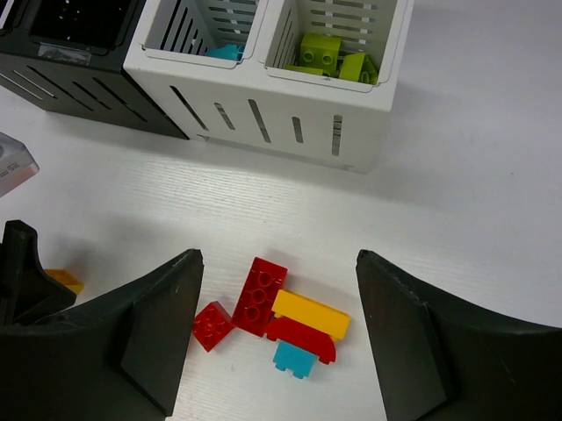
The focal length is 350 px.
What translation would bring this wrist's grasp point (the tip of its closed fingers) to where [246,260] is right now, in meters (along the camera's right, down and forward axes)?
(-0.030, 0.029, 0.185)

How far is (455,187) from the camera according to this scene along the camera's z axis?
12.65 inches

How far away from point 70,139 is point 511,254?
0.465 m

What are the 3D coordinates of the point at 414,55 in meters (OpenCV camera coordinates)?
(0.140, -0.158, 0.353)

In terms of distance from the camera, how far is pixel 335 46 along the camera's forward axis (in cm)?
28.2

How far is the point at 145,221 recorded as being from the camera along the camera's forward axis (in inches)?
14.02

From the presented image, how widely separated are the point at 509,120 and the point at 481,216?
9.9 centimetres

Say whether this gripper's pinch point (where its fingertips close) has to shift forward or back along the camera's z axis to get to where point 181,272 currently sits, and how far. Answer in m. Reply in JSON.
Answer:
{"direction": "back", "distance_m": 0.028}

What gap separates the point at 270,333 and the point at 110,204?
0.217 meters

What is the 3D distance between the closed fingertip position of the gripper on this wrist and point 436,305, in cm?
7.6

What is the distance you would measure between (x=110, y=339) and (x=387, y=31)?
27.8cm

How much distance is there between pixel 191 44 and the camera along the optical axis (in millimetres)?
308

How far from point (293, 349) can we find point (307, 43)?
25.3cm

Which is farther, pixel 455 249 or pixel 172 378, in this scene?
pixel 455 249

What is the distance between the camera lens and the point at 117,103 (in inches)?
12.19

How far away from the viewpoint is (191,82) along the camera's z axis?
0.786 feet

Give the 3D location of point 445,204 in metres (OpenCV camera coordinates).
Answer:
(0.156, -0.004, 0.319)

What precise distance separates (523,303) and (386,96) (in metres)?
0.224

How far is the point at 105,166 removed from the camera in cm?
37.6

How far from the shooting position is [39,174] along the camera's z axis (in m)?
0.385

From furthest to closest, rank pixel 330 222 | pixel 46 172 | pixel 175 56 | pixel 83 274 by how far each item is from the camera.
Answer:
pixel 46 172
pixel 83 274
pixel 330 222
pixel 175 56

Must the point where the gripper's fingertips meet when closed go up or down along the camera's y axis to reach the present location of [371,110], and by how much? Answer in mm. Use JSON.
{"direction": "up", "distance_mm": 83}

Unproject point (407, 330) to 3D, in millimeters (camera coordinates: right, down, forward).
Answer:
(33, 31, 88)

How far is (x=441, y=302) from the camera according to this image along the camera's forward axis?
0.086 meters

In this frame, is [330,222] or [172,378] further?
[330,222]

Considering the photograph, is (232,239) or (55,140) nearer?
(232,239)

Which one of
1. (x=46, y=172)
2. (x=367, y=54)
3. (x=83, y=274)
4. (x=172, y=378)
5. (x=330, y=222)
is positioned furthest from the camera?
(x=46, y=172)
